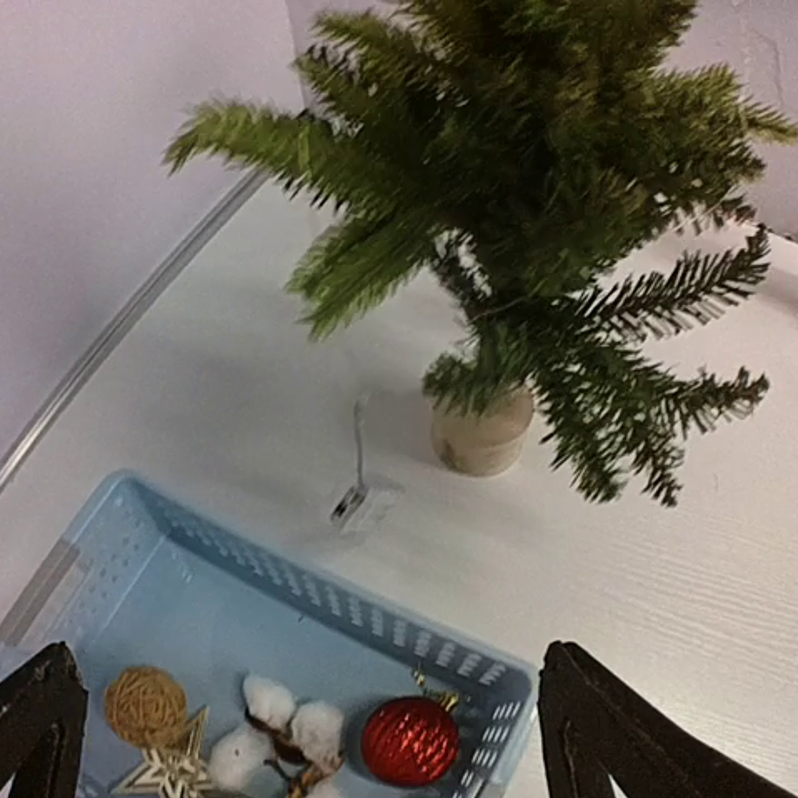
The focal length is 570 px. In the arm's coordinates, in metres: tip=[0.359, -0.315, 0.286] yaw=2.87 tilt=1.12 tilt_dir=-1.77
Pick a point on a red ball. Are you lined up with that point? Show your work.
Red ball: pixel (408, 742)
Where the gripper would land if lowered straight down: (376, 742)
Error right in the image ≈ 0.017 m
Error up in the image ≈ -0.001 m
Image right, in the arm's axes = (cos(yaw), sin(yaw)) = (cos(2.87), sin(2.87)) = (-0.963, 0.268)
Image up, in the arm's axes = (-sin(yaw), cos(yaw)) = (-0.268, -0.963)
Move = error right × image right + error up × image up = 0.017 × (-0.963, 0.268) + (-0.001) × (-0.268, -0.963) = (-0.016, 0.006) m
Target = tip + move = (0.359, -0.315) + (-0.016, 0.006) = (0.343, -0.309) m
Length of the move = √((-0.016)² + 0.006²) = 0.017 m
Lined up (within 0.02 m)? 0.017 < 0.02, so yes
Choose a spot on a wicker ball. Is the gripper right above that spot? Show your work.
Wicker ball: pixel (144, 705)
Where the gripper would land if lowered straight down: (376, 742)
Error right in the image ≈ -0.142 m
Error up in the image ≈ 0.019 m
Image right, in the arm's axes = (cos(yaw), sin(yaw)) = (cos(2.87), sin(2.87)) = (-0.963, 0.268)
Image up, in the arm's axes = (-sin(yaw), cos(yaw)) = (-0.268, -0.963)
Move = error right × image right + error up × image up = -0.142 × (-0.963, 0.268) + 0.019 × (-0.268, -0.963) = (0.132, -0.056) m
Target = tip + move = (0.359, -0.315) + (0.132, -0.056) = (0.491, -0.371) m
Length of the move = √(0.132² + (-0.056)²) = 0.143 m
Lined up (within 0.02 m)? 0.143 ≥ 0.02, so no
